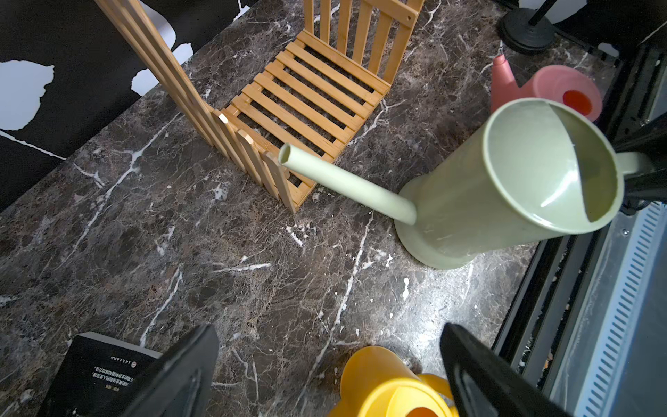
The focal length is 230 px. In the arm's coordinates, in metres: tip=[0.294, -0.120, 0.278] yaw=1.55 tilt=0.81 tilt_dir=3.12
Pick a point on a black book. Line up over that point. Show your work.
Black book: at (103, 364)
Going straight down, the gripper lands at: (326, 303)
Offset right in the image ≈ -0.290 m
Offset up in the image ≈ -0.067 m
Image right, in the arm's axes = (cos(yaw), sin(yaw)) = (cos(1.55), sin(1.55)) = (0.021, 1.000)
Image up, in the arm's axes = (-sin(yaw), cos(yaw)) = (-1.000, 0.021)
Move = offset right × image right + offset up × image up = -0.290 × (0.021, 1.000) + (-0.067) × (-1.000, 0.021) = (0.061, -0.291) m
Target = tip + move = (0.294, -0.120) + (0.061, -0.291) = (0.355, -0.411) m
Distance to move = √(0.061² + (-0.291)²) = 0.297 m
Lined up before the move (within 0.02 m)? 0.297 ≥ 0.02, so no
